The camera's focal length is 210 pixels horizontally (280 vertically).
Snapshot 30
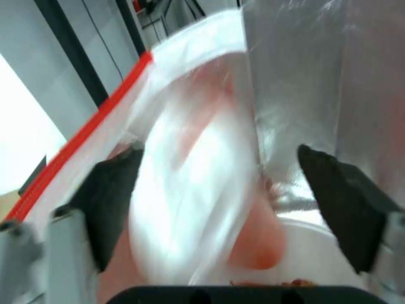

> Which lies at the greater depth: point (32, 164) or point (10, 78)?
point (32, 164)
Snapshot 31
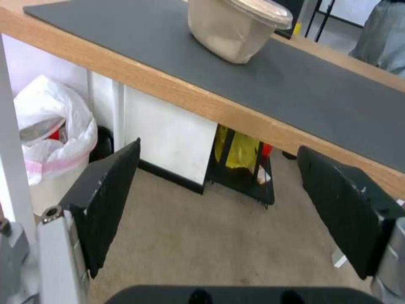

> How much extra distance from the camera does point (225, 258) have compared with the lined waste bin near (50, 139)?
around 10.6 inches
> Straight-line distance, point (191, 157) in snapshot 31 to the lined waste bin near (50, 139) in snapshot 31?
around 25.6 inches
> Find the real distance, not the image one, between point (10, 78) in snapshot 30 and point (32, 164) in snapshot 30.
around 9.1 inches
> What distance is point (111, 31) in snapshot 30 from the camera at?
around 41.1 inches
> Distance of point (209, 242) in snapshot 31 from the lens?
around 41.5 inches
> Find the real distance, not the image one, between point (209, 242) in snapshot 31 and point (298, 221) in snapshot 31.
around 24.2 inches
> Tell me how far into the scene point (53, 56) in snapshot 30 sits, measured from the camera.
around 26.8 inches
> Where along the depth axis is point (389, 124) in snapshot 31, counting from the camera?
around 12.5 inches
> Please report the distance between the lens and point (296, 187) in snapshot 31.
around 59.5 inches
